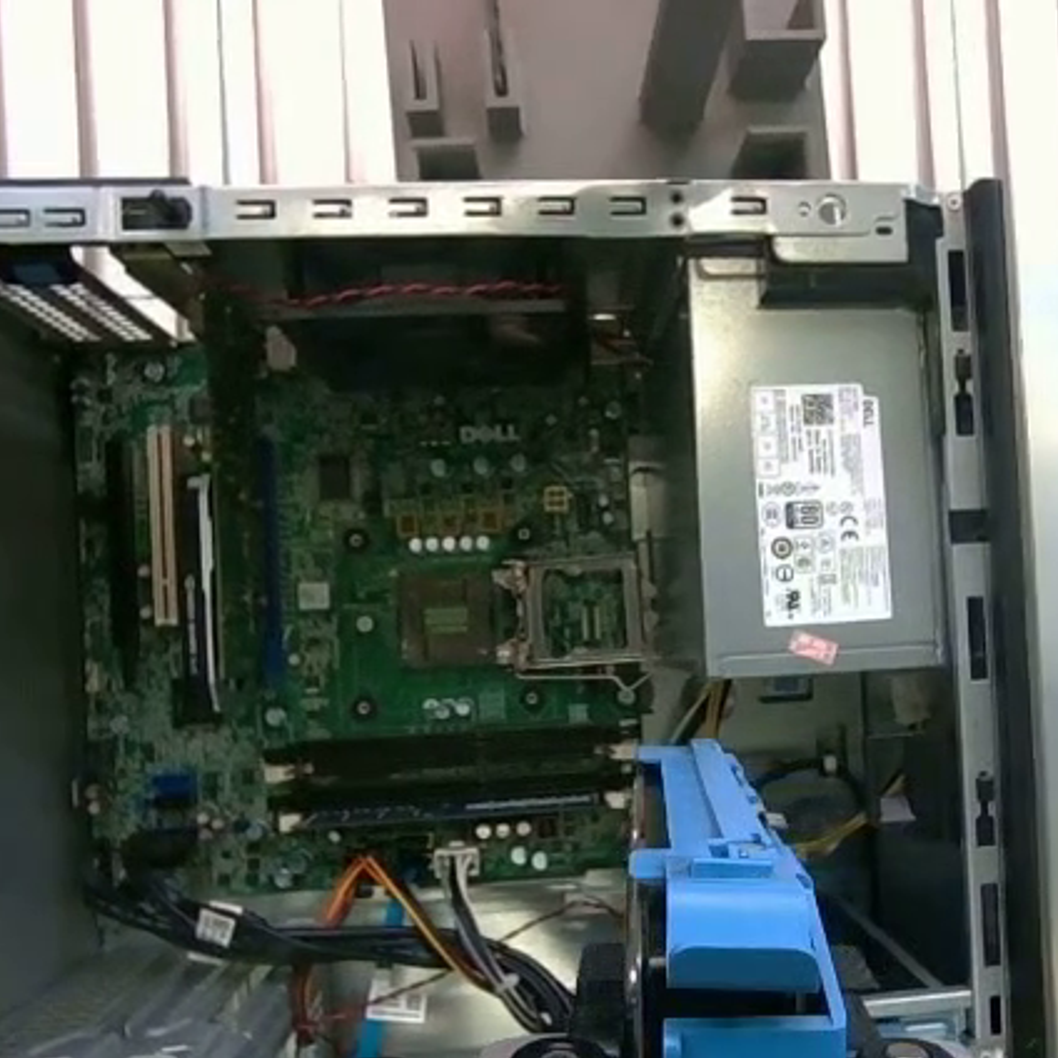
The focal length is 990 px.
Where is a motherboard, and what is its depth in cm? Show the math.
Position in the image: (365, 610)
Opposite edges: (85, 620), (644, 611)
Span in the image = √((644 − 85)² + (620 − 611)²) = 559 px
Physical span ≈ 24.4 cm
Distance = focal length × physical span ÷ span in the image = 990 × 24.4 ÷ 559 = 43.2 cm
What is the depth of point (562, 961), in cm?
44.6
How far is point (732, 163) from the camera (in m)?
0.473
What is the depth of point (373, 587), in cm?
44.4
